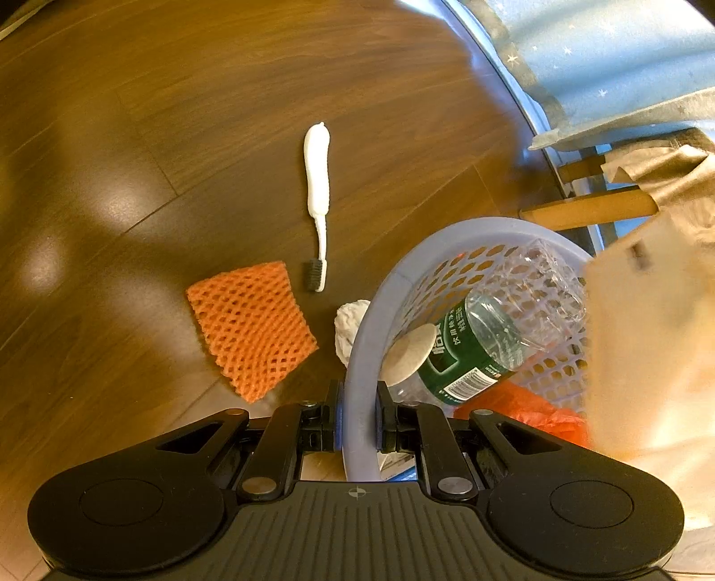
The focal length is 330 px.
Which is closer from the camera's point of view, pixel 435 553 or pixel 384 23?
pixel 435 553

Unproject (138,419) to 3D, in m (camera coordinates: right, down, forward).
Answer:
(-0.167, 0.083, 0.212)

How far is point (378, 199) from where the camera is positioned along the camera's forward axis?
36.0cm

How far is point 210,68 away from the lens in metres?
0.253

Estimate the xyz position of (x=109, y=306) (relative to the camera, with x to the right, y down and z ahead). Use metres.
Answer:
(-0.186, -0.004, 0.206)

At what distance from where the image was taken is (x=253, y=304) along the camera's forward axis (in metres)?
0.256

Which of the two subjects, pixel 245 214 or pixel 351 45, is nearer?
pixel 245 214

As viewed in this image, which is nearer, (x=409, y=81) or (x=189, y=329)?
(x=189, y=329)

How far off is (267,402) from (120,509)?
0.789ft

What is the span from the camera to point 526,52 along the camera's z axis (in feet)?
1.640

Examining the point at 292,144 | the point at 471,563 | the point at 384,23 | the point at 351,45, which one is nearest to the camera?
the point at 471,563

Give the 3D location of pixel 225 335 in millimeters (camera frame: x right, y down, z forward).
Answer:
(-96, 17, 237)

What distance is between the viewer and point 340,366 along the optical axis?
0.320m

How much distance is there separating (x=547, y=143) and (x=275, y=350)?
0.542 metres

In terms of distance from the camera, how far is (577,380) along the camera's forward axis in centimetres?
21.2

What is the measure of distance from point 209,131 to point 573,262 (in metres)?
0.311

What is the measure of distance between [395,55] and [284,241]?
0.374 metres

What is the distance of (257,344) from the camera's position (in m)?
0.256

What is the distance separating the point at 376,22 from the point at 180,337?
54.1 centimetres

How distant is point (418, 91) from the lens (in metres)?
0.425

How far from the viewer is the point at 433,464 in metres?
0.065

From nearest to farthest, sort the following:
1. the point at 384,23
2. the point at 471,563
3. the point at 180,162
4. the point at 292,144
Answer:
the point at 471,563 → the point at 180,162 → the point at 292,144 → the point at 384,23

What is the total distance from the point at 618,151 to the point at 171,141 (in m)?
0.682
